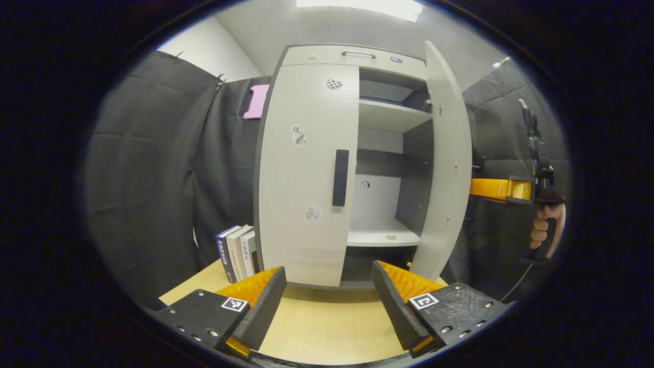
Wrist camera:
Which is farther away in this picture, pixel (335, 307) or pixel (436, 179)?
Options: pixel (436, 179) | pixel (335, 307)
pixel (335, 307)
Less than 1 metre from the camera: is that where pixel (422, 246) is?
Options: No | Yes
Yes
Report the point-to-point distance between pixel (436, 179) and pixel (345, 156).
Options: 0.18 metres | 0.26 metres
0.26 metres
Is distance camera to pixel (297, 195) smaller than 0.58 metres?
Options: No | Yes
Yes
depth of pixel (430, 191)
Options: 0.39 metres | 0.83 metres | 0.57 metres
0.39 metres
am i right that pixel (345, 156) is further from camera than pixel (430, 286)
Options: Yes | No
Yes
